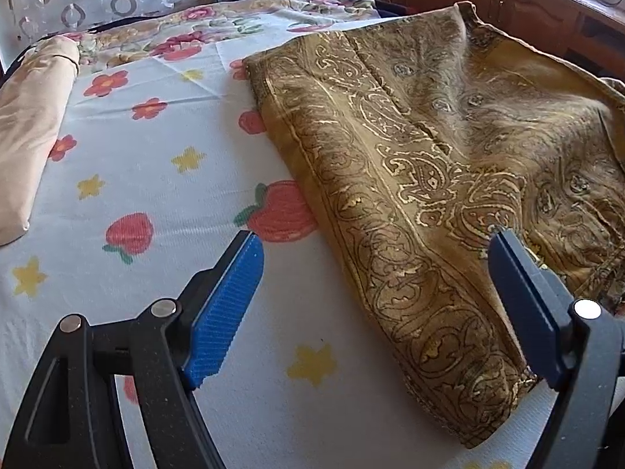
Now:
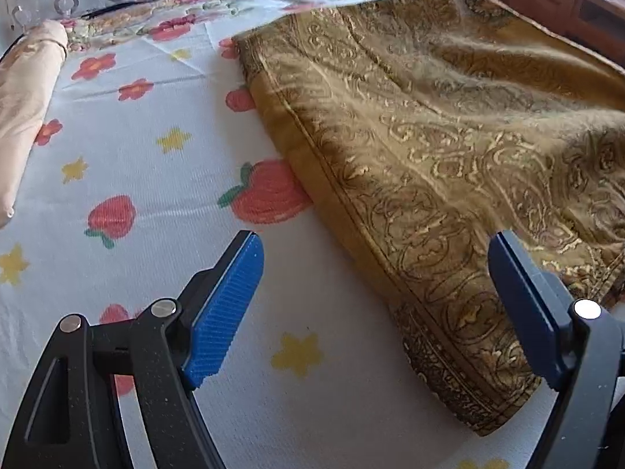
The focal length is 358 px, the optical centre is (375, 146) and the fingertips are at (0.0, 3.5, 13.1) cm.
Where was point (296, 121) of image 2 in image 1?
[300, 148]
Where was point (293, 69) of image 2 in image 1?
[299, 91]
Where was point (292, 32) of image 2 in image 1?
[299, 53]
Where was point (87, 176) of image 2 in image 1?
[103, 192]
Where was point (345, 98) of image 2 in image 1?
[347, 117]
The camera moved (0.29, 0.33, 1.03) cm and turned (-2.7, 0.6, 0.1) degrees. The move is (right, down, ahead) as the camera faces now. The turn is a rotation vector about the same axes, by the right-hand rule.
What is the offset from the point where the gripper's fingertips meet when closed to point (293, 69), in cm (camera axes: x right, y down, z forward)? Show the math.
In image 1: (299, 91)
Lens distortion: small
Corrected for the turn = (299, 91) rotated by (2.7, -0.6, -0.1) degrees = (294, 74)
Shift in y = 74 - 69 = 5 px, too small to triangulate
Depth by eye: about 25.4 cm
Right of the camera: about -6.0 cm
Down from the camera: about -5.6 cm
From the fingertips = (right, down, depth) - fingertips = (-6.0, -5.6, 25.4) - (0.0, 3.5, 13.1) = (-6.0, -9.1, 12.3) cm
If I closed now, would that point be between the fingertips? no
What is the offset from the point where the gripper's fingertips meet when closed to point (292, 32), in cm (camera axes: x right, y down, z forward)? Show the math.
In image 1: (299, 53)
Lens distortion: small
Corrected for the turn = (299, 53) rotated by (2.7, -0.6, -0.1) degrees = (294, 35)
Shift in y = 35 - 32 = 3 px, too small to triangulate
Depth by eye: about 28.7 cm
Right of the camera: about -7.0 cm
Down from the camera: about -9.7 cm
From the fingertips = (right, down, depth) - fingertips = (-7.0, -9.7, 28.7) - (0.0, 3.5, 13.1) = (-7.0, -13.2, 15.6) cm
If I closed now, would that point be between the fingertips? no
